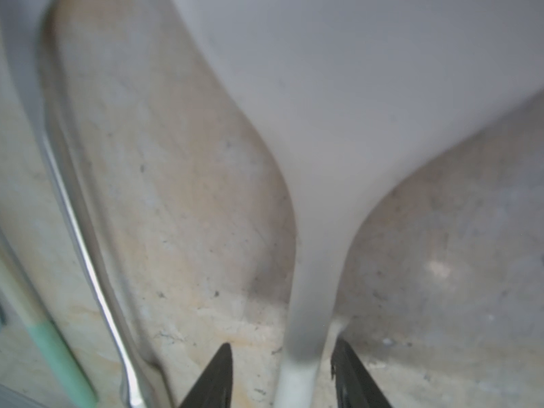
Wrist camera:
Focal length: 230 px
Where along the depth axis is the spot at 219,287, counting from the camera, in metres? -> The distance from the camera to the spot at 219,287 is 0.101 metres.
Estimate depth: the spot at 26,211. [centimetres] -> Along the camera's viewing axis, the spot at 26,211 is 12.9 centimetres out.
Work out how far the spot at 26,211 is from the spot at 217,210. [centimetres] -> The 3D distance between the spot at 26,211 and the spot at 217,210 comes to 11.8 centimetres.
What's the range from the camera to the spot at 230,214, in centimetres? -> The camera sees the spot at 230,214 at a depth of 8.3 centimetres.
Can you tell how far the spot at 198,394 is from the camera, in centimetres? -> The estimated depth of the spot at 198,394 from the camera is 6.6 centimetres.
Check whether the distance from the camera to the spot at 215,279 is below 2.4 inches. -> nope
